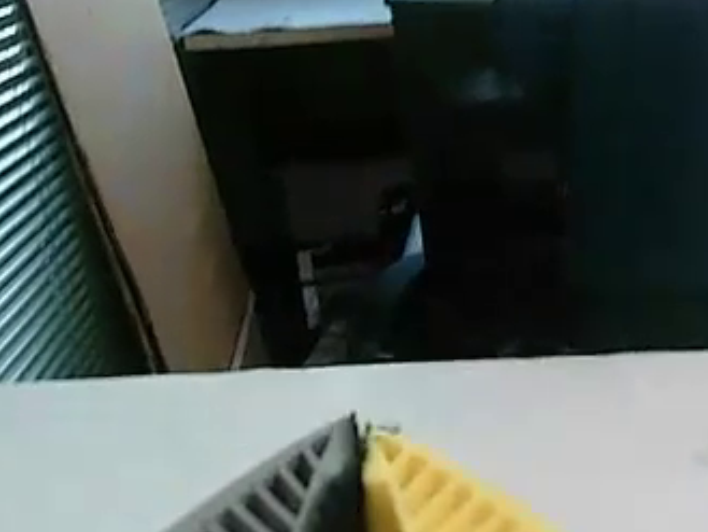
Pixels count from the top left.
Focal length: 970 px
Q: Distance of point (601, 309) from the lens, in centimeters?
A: 64.4 centimeters
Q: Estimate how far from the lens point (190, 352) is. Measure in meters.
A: 1.872 meters
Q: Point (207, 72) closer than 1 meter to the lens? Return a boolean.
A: False
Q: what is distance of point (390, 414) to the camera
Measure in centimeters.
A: 52.9 centimeters
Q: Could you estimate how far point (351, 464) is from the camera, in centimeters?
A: 11.9 centimeters
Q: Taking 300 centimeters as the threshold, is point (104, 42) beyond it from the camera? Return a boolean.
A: False
